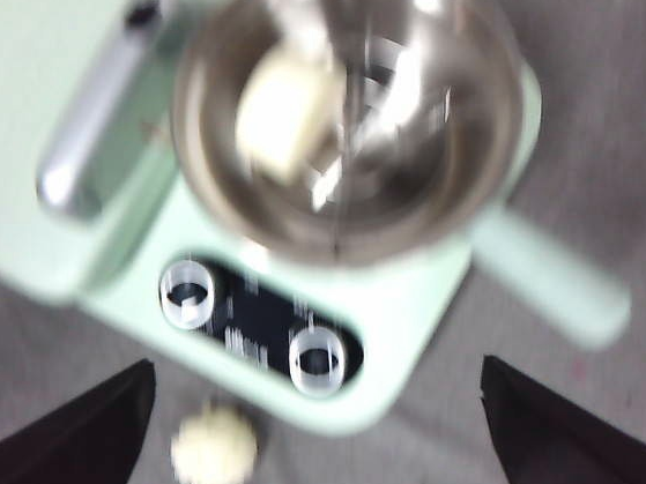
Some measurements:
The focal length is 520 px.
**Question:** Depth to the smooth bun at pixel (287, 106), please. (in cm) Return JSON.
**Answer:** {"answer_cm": 24.2}

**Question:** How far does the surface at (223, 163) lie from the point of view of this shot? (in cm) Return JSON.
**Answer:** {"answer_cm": 24.5}

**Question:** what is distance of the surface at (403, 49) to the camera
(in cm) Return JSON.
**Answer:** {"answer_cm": 24.5}

